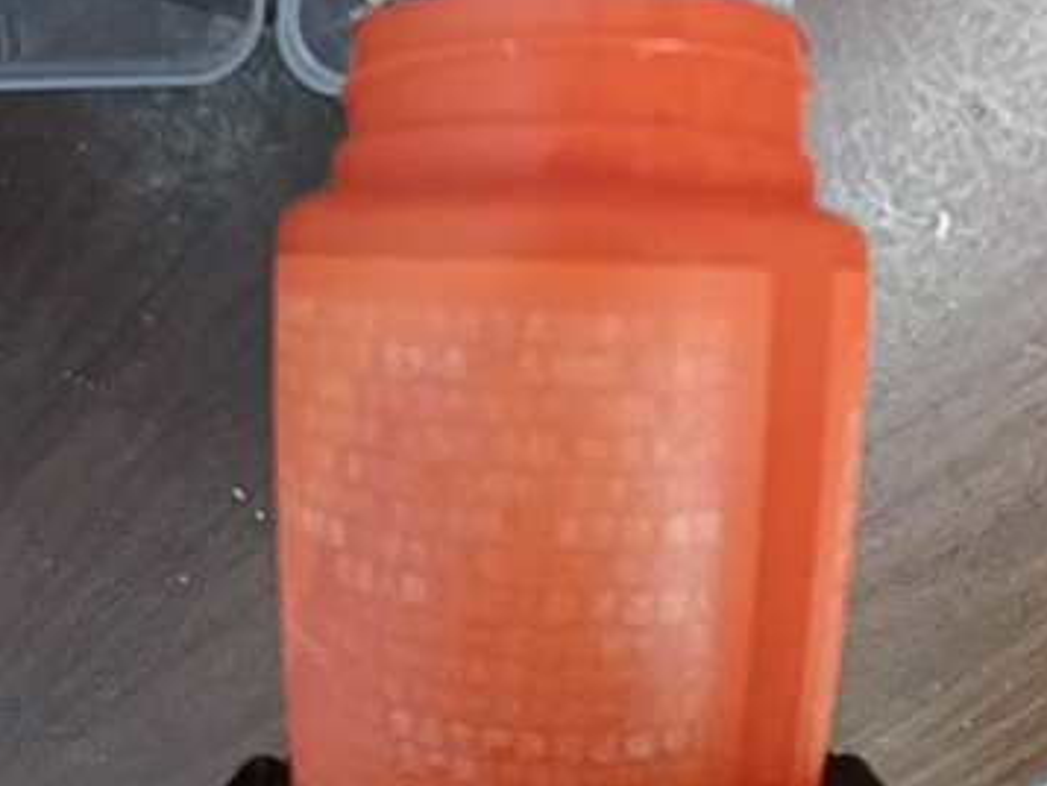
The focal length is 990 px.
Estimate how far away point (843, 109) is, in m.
0.14
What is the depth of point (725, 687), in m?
0.07
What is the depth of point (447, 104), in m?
0.07
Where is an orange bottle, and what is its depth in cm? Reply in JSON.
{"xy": [576, 309], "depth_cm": 6.3}
